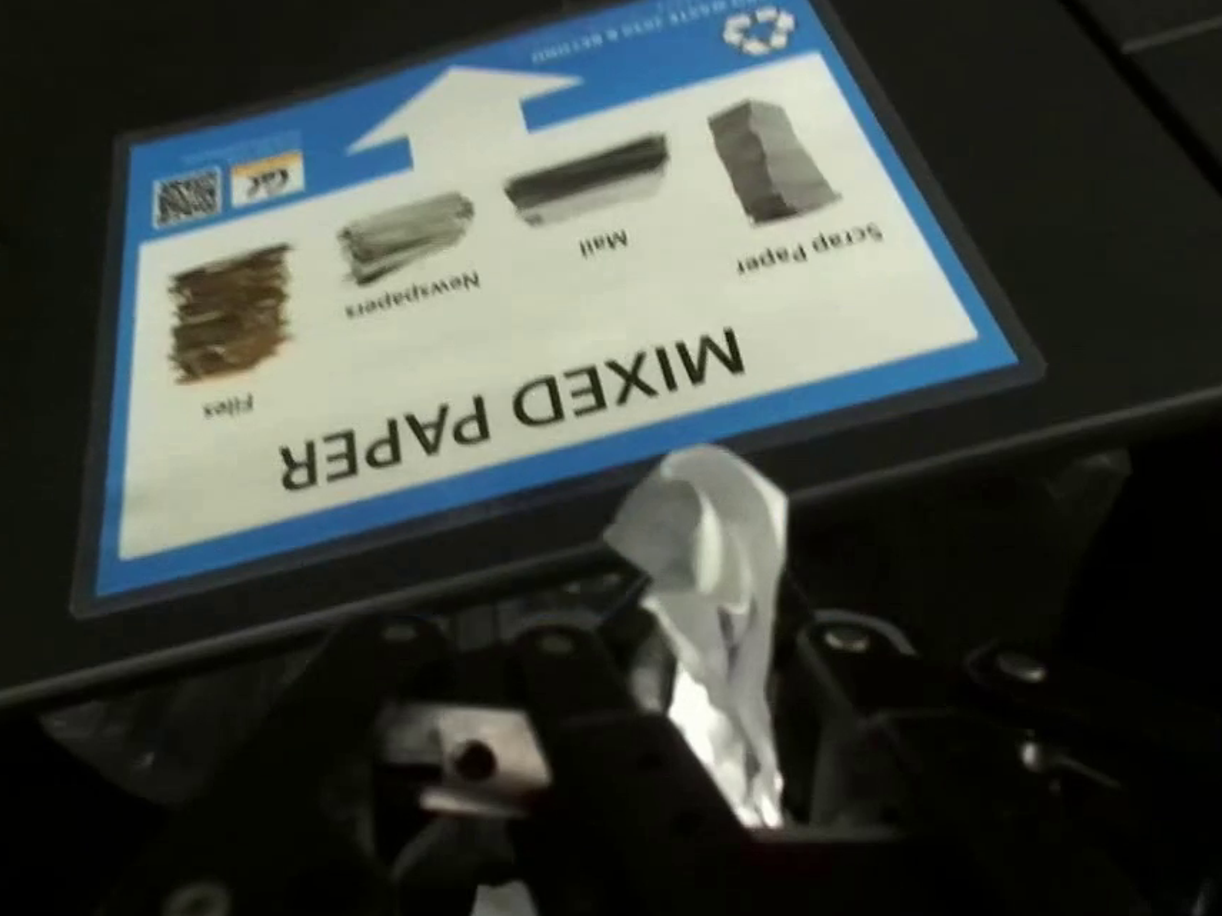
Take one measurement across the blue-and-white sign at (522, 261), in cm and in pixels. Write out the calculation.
Actual span ≈ 29.3 cm
Edge pixels: (101, 373), (904, 160)
Span in the image = sqrt((904 - 101)^2 + (373 - 160)^2) = 831 px
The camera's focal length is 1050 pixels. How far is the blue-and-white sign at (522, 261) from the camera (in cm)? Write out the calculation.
Distance from the camera = focal length * actual span / span in the image = 1050 * 29.3 / 831 = 37.0 cm
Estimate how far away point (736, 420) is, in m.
0.315
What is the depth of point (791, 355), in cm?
32.4
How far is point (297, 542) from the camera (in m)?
0.323
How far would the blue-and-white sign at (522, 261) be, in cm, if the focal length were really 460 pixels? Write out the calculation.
Distance from the camera = focal length * actual span / span in the image = 460 * 29.3 / 831 = 16.2 cm
